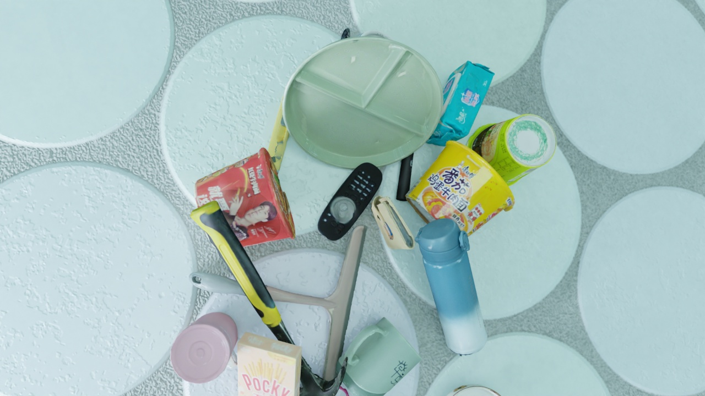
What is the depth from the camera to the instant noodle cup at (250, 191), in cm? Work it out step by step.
Opposite edges: (258, 151), (292, 238)
Actual size across the view ≈ 13.3 cm
Size in pixels = √((292 - 258)² + (238 - 151)²) = 93 px
Focal length ≈ 510 px
Depth = focal length × actual size / size in pixels = 510 × 13.3 / 93 = 72.9 cm
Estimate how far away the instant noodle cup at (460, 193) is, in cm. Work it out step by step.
Opposite edges: (439, 154), (511, 209)
Actual size across the view ≈ 13.7 cm
Size in pixels = √((511 - 439)² + (209 - 154)²) = 91 px
Depth = focal length × actual size / size in pixels = 510 × 13.7 / 91 = 76.8 cm
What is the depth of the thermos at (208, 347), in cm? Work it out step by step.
Opposite edges: (205, 314), (204, 382)
Actual size across the view ≈ 8.9 cm
Size in pixels = √((205 - 204)² + (382 - 314)²) = 68 px
Depth = focal length × actual size / size in pixels = 510 × 8.9 / 68 = 66.8 cm
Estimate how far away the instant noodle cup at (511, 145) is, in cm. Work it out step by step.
Opposite edges: (485, 124), (534, 170)
Actual size across the view ≈ 10.4 cm
Size in pixels = √((534 - 485)² + (170 - 124)²) = 67 px
Depth = focal length × actual size / size in pixels = 510 × 10.4 / 67 = 79.2 cm
